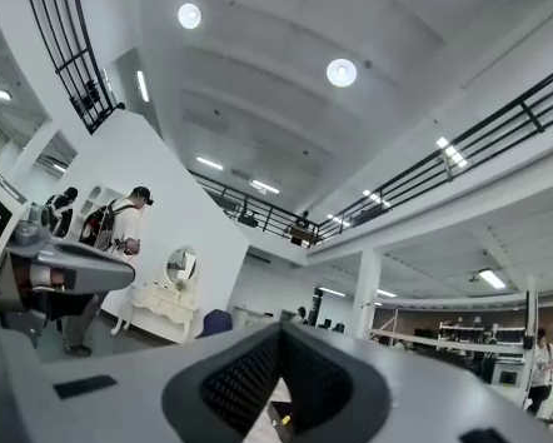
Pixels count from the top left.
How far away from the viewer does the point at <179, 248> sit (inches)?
about 116.9 in

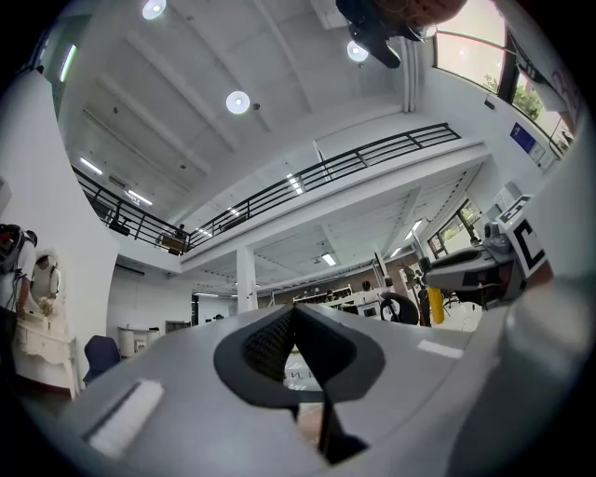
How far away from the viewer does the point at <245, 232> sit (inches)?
about 103.6 in

